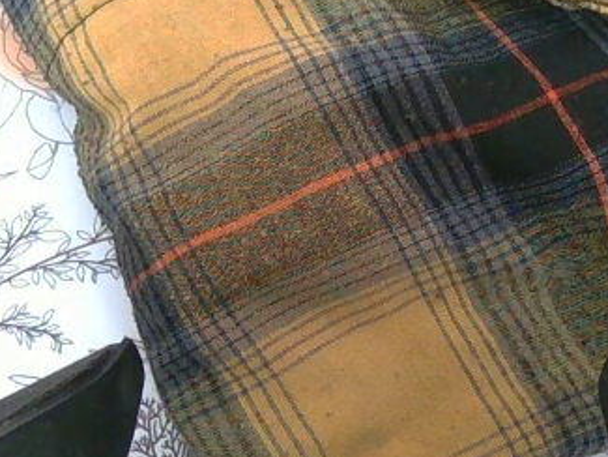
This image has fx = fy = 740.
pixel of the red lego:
Not in this picture.
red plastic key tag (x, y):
Not in frame.
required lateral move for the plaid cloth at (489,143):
Right.
